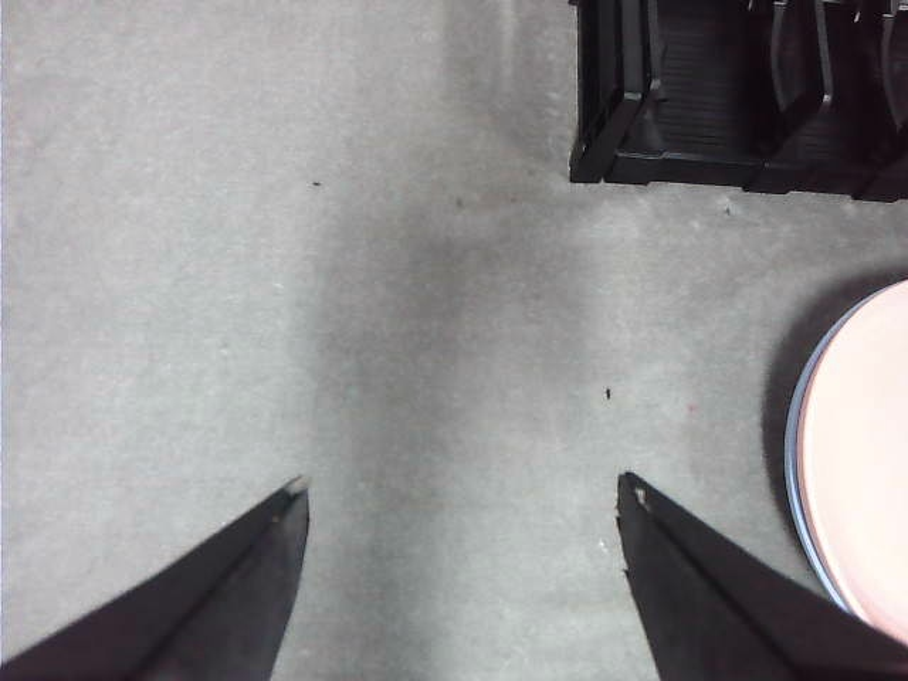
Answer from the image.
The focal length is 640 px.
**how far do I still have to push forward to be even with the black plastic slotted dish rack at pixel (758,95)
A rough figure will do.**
28 cm

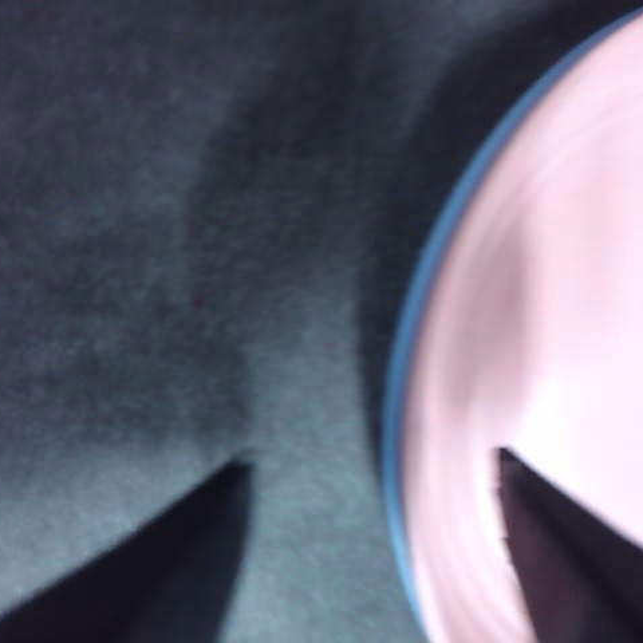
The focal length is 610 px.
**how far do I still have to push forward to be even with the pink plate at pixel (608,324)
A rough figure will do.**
5 cm

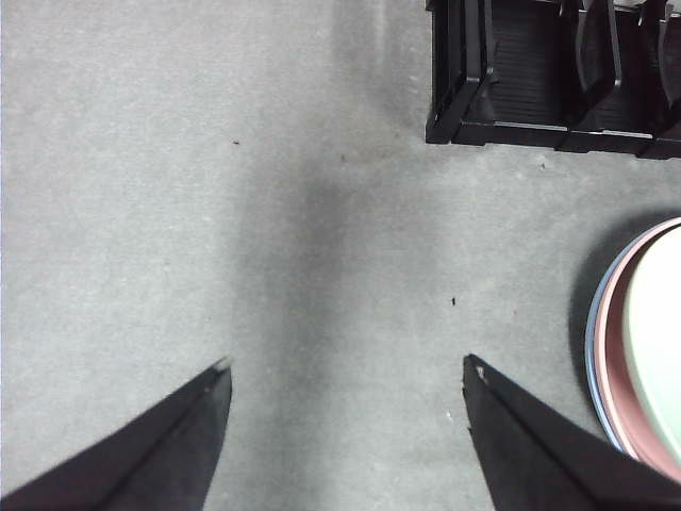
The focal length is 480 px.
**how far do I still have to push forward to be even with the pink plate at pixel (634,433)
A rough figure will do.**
14 cm

